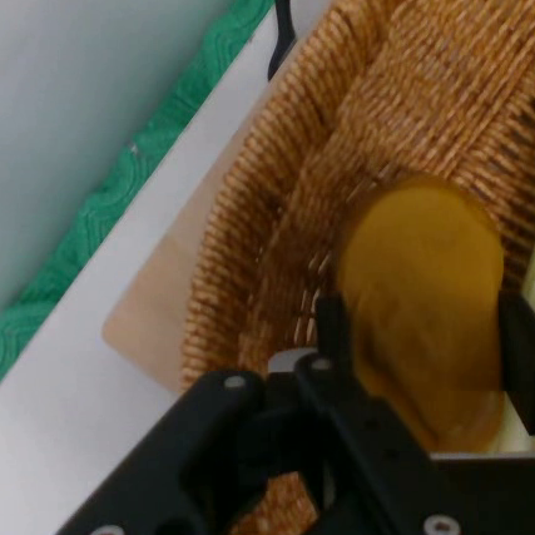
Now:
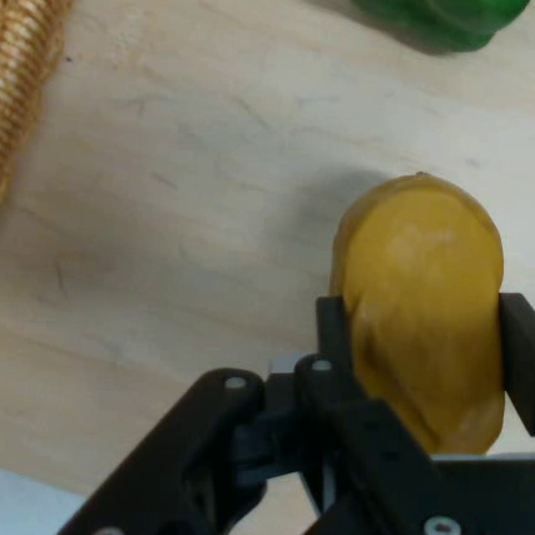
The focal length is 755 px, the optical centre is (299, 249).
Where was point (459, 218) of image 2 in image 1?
moved
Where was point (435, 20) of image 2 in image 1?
out of view
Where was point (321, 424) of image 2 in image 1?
on the gripper
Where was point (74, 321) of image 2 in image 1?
out of view
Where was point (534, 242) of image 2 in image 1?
out of view
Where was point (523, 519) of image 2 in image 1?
on the gripper
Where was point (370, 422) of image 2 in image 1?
on the gripper
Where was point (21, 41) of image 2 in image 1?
out of view
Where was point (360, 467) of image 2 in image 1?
on the gripper
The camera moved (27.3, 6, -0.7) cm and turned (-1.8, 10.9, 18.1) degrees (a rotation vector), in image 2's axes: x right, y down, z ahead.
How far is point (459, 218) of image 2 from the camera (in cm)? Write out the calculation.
Match in image 1: it moved, so can't triangulate
Depth by eye ≈ 19.1 cm
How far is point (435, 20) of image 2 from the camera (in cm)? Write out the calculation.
Match in image 1: out of view, so can't triangulate
Depth by eye ≈ 23.9 cm
